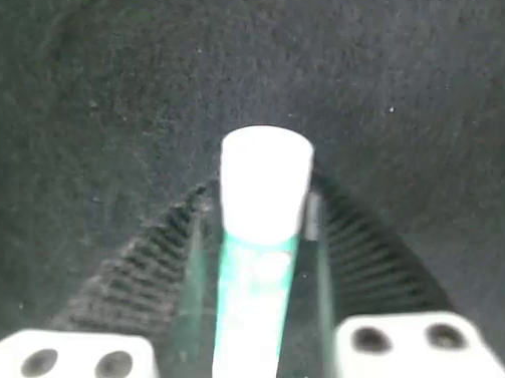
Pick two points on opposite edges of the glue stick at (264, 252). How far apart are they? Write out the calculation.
Actual size ≈ 2.1 cm
Edge pixels: (221, 251), (295, 254)
Size in pixels = √((295 − 221)² + (254 − 251)²) = 74 px
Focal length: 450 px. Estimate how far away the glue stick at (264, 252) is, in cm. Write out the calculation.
Depth = focal length × actual size ÷ size in pixels = 450 × 2.1 ÷ 74 = 12.8 cm
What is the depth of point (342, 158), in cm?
14.5
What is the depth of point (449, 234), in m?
0.15
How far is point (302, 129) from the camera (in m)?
0.14
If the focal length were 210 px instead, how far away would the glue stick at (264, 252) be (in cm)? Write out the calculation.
Depth = focal length × actual size ÷ size in pixels = 210 × 2.1 ÷ 74 = 6.0 cm
